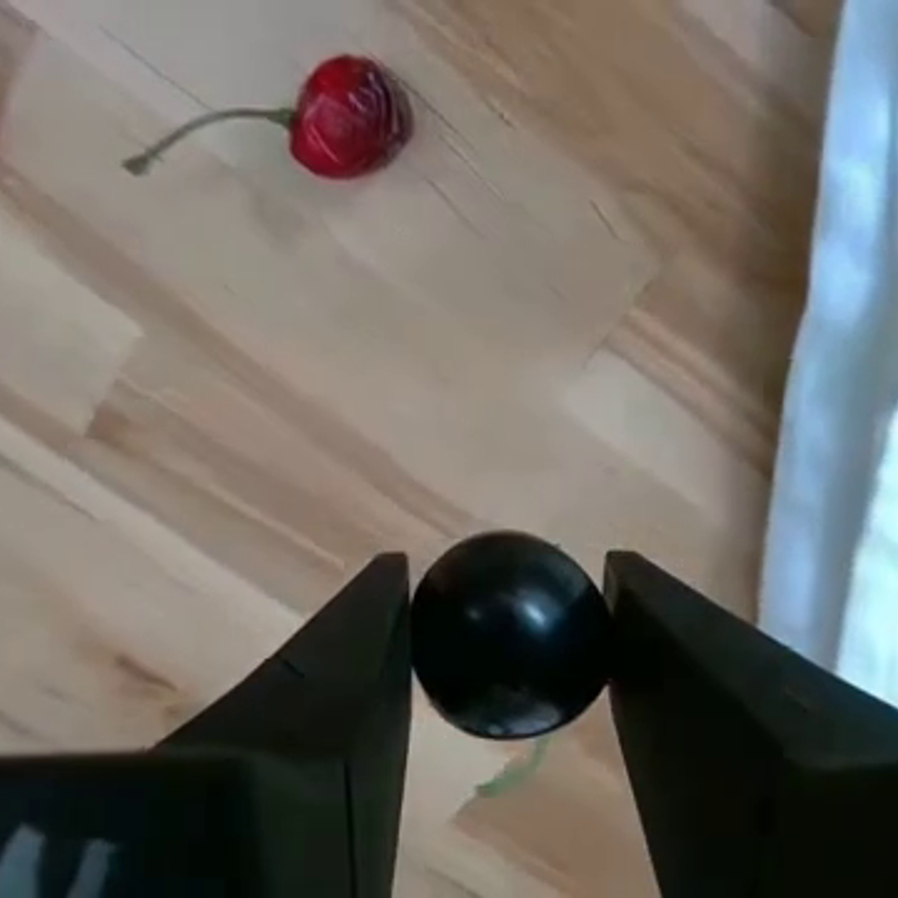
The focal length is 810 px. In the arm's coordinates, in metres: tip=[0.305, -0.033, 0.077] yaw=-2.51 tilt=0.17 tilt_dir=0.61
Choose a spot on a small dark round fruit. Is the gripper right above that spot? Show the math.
Small dark round fruit: at (510, 607)
Going straight down, the gripper lands at: (519, 587)
Gap right in the picture ≈ 0.000 m
Gap up in the picture ≈ 0.006 m, after correcting for the viewing angle (in raw pixels, the point is below the landing spot)
Picture right, in the arm's axes = (cos(yaw), sin(yaw)) = (cos(-2.51), sin(-2.51)) = (-0.807, -0.590)
Picture up, in the arm's axes = (-sin(yaw), cos(yaw)) = (0.590, -0.807)
Move = gap right × picture right + gap up × picture up = 0.000 × (-0.807, -0.590) + 0.006 × (0.590, -0.807) = (0.004, -0.005) m
Goal = tip + move = (0.305, -0.033) + (0.004, -0.005) = (0.309, -0.038) m
Distance to move = √(0.004² + (-0.005)²) = 0.006 m
Lined up (within 0.02 m)? 0.006 < 0.02, so yes
